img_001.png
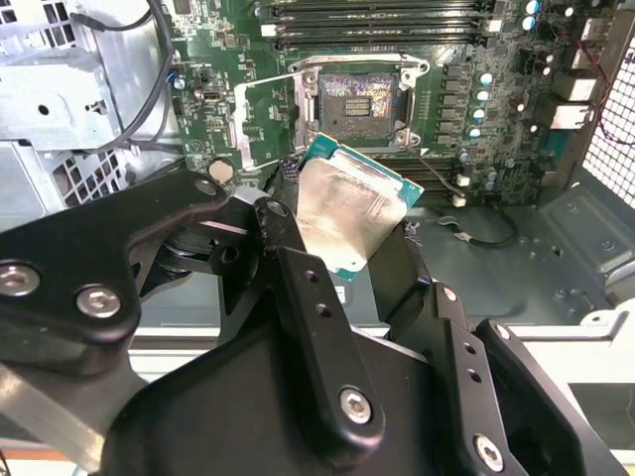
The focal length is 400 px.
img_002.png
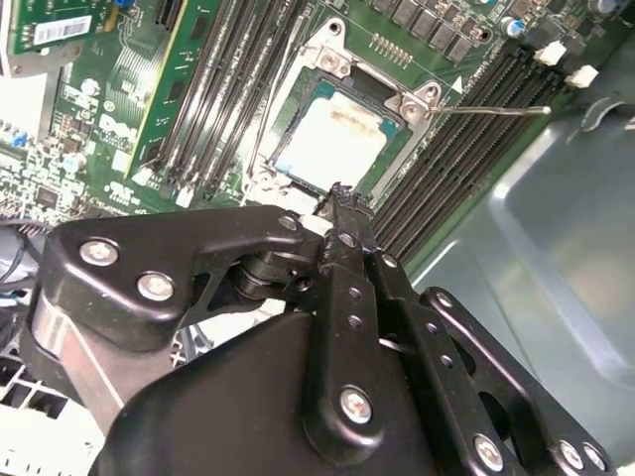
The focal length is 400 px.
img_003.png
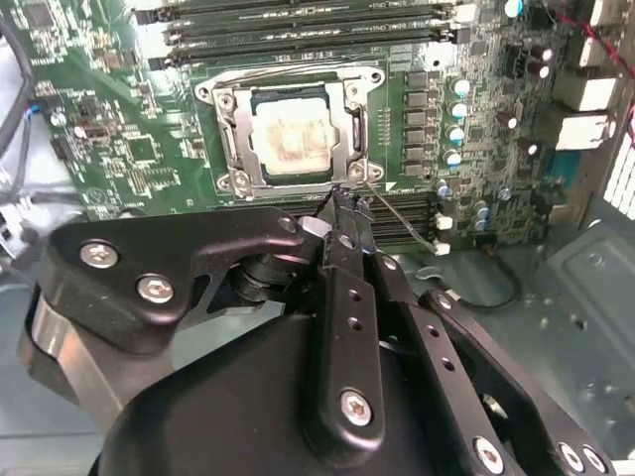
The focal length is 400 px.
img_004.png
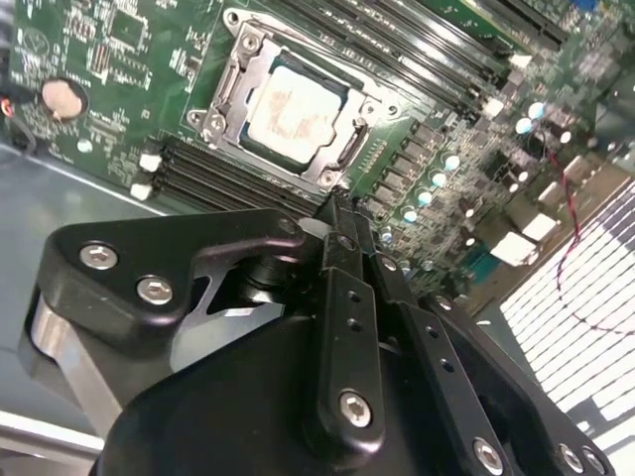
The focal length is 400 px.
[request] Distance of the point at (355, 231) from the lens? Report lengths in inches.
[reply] 5.3 inches
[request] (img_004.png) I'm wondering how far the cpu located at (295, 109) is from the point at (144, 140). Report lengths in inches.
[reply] 3.6 inches
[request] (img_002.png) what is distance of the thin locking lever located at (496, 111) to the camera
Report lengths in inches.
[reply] 7.7 inches
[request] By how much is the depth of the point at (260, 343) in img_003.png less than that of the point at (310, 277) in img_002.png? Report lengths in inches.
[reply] 1.3 inches
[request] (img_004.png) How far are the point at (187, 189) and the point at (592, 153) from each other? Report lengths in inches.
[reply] 9.2 inches
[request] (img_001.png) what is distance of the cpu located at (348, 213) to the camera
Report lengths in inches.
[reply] 5.7 inches
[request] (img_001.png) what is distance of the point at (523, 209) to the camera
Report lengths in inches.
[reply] 13.5 inches
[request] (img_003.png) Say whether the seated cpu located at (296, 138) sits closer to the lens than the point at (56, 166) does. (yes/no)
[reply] yes
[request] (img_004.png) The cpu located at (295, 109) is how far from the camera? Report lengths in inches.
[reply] 8.2 inches
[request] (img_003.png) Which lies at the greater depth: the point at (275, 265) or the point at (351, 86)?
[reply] the point at (351, 86)
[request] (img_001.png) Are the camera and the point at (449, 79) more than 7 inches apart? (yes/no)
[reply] yes
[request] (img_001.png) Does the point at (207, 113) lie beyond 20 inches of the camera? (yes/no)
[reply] no
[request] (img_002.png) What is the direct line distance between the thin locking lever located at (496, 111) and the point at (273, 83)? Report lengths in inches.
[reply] 4.4 inches
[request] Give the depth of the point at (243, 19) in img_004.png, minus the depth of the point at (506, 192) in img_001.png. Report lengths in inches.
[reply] -6.0 inches
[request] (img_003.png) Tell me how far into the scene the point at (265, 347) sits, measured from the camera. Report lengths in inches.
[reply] 2.9 inches
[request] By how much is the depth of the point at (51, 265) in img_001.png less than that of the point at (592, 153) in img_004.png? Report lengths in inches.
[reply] 6.1 inches
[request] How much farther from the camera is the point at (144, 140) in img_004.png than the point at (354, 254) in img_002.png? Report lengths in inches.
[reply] 4.2 inches
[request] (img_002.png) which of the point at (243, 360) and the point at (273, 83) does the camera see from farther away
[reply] the point at (273, 83)
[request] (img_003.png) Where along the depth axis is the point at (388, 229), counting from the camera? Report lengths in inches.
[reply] 10.3 inches
